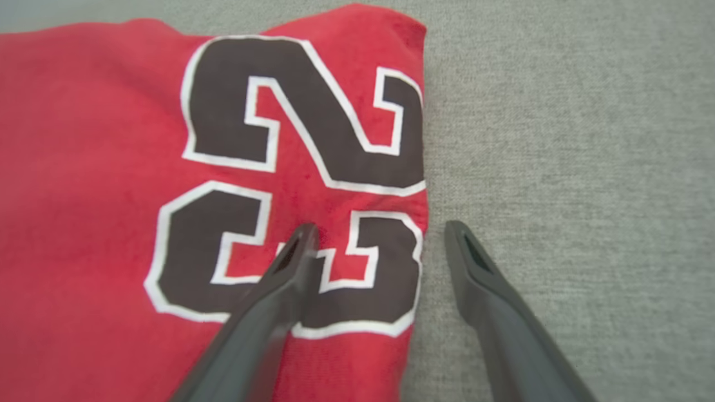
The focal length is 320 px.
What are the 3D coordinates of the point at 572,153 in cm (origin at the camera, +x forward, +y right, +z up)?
(10.1, 7.1, 1.6)

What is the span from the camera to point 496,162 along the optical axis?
105 millimetres

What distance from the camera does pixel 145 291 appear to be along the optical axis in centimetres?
8.9

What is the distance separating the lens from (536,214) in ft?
0.307

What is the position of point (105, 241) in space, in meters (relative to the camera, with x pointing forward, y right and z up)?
(0.093, -0.073, -0.012)

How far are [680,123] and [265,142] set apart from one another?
135mm

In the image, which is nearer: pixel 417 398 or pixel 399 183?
pixel 417 398

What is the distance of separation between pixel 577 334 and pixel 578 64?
0.336 feet

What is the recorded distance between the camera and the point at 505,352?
0.212 feet

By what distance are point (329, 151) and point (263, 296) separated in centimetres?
4.6

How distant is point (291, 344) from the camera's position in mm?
83

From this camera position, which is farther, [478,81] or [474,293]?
[478,81]

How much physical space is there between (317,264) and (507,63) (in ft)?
0.362

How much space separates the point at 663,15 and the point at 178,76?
0.640ft

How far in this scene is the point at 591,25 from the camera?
132mm

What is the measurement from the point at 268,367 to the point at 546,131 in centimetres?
11.1

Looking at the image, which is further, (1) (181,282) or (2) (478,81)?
(2) (478,81)

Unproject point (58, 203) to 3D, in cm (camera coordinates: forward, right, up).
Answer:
(9.5, -8.9, -0.1)

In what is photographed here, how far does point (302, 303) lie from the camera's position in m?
0.088

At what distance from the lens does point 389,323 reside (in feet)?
0.257

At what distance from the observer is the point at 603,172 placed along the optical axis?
0.313 feet
